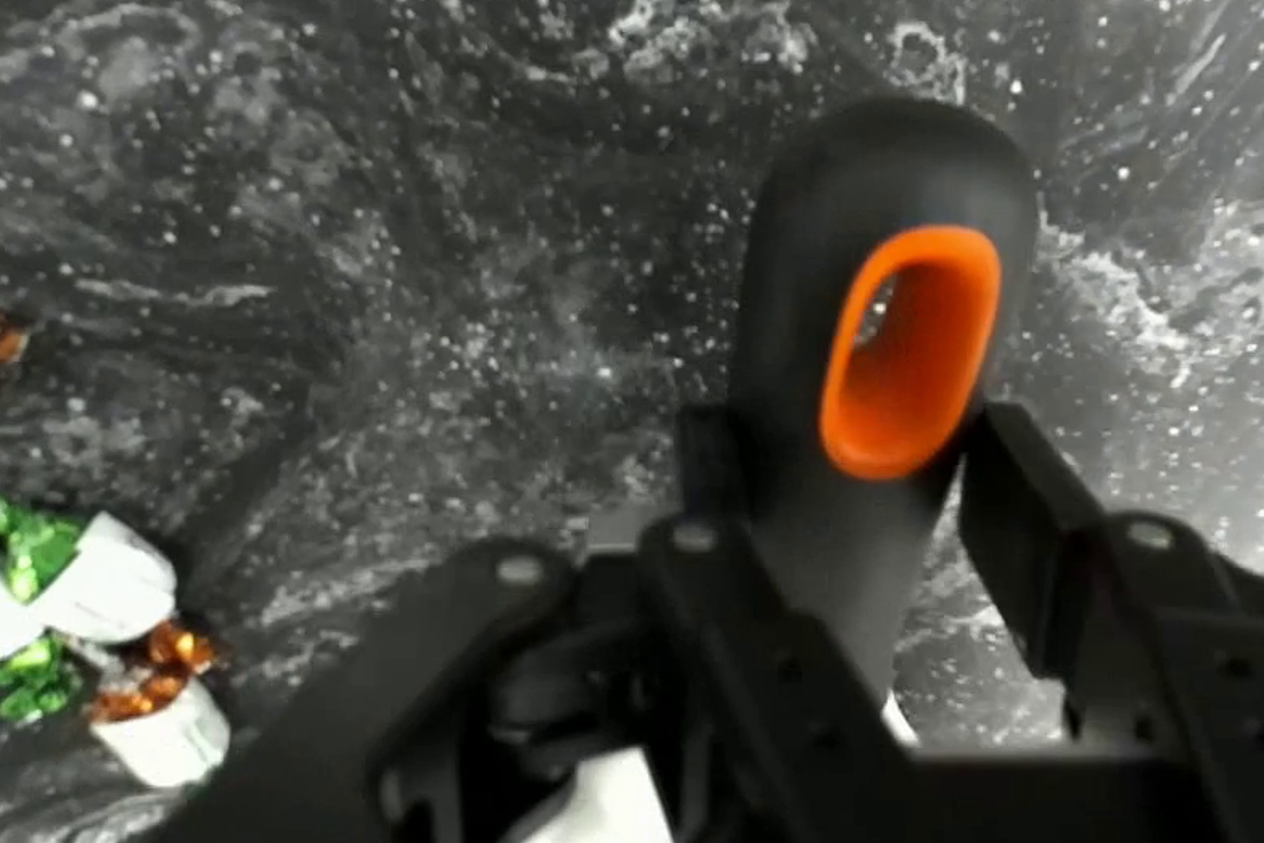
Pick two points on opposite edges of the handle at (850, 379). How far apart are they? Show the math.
Actual size ≈ 3.2 cm
Edges: (736, 340), (967, 419)
Size in the image = √((967 − 736)² + (419 − 340)²) = 244 px
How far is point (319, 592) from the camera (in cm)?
22.1
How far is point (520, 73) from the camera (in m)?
0.177
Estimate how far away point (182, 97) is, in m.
0.172
